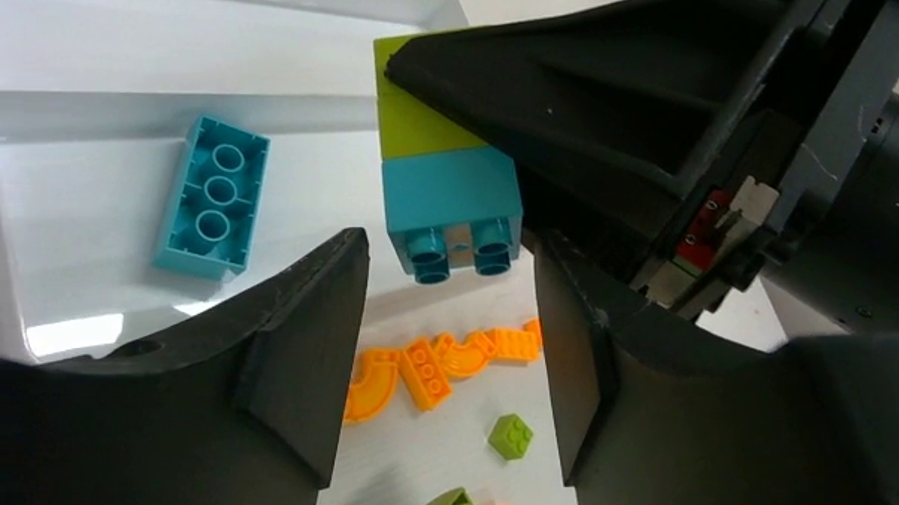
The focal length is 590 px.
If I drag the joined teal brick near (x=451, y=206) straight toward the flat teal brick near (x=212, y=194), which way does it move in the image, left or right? Left.
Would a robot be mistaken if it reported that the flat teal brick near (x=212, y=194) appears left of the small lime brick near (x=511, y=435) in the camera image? No.
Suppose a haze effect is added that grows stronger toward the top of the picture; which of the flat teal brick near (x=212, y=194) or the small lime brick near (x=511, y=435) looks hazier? The flat teal brick.
